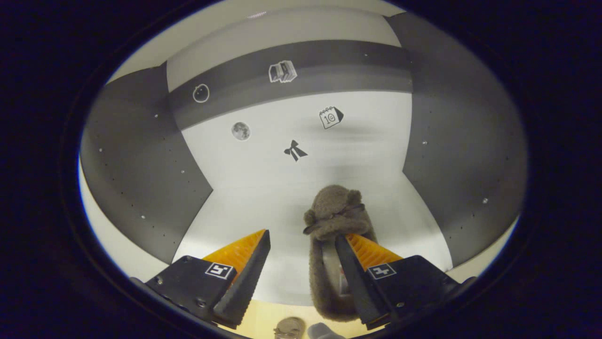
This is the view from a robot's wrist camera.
how far away is the back panel at (301, 122) from the camera in this shot
Tell me briefly. I'd estimate 25.3 centimeters.
how far away is the slipper at (335, 221) from the camera in this shot
Tell me briefly. I'd estimate 14.0 centimeters.
how far away is the pale cabinet shelf at (264, 188) from the camera in this shot
Tell me briefly. I'd estimate 34.2 centimeters.
how far away is the spot at (342, 122) from the camera in this shot
Tell me briefly. I'd estimate 24.8 centimeters.
how far away is the spot at (363, 255) from the camera in this shot
Tell me briefly. I'd estimate 9.1 centimeters.
